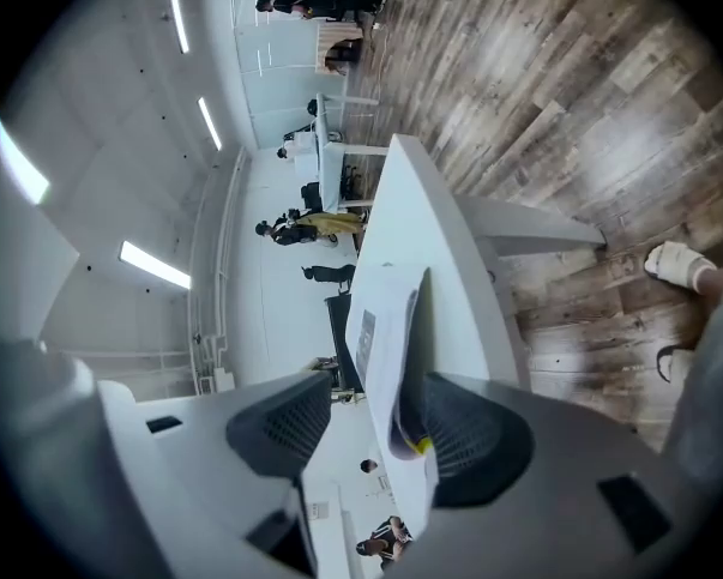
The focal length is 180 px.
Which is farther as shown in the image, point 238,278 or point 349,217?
point 238,278

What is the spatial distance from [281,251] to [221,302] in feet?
5.17

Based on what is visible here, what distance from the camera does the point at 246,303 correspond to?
335.7cm

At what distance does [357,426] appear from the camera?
117.51 inches

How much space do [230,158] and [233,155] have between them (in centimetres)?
12.0

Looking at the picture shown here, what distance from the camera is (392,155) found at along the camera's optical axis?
14.1 cm

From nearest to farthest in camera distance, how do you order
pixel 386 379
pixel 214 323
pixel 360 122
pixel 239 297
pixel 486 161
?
pixel 386 379
pixel 486 161
pixel 360 122
pixel 214 323
pixel 239 297

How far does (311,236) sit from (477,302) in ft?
9.20

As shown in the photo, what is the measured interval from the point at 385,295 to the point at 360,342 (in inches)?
4.19

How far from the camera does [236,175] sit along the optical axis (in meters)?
3.38

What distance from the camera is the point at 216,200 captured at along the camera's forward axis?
3.23m

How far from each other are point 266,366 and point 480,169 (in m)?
4.00

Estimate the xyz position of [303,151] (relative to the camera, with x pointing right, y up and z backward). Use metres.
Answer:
(-0.613, 1.409, -1.548)

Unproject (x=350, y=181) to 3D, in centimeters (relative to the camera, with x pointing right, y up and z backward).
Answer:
(-23.3, 210.9, -321.1)

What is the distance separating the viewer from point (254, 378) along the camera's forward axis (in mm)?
3037

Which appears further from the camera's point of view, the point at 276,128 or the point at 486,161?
the point at 276,128

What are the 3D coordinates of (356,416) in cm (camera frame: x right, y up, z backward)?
(-11.9, -240.6, -303.9)

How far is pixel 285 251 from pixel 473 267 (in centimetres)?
405.8

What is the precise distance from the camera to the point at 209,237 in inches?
121.91

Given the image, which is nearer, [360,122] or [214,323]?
[360,122]

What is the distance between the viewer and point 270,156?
4.15m

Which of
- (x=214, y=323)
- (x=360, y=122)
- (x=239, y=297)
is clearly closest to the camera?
(x=360, y=122)

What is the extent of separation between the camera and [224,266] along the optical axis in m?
3.05
